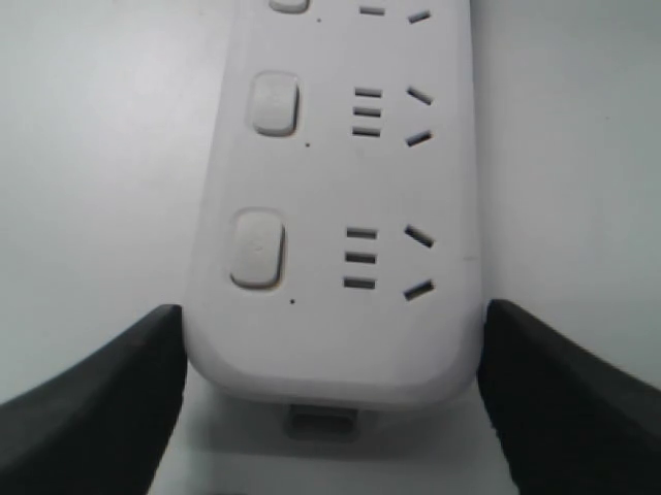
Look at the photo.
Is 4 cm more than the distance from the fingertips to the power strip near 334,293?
Yes
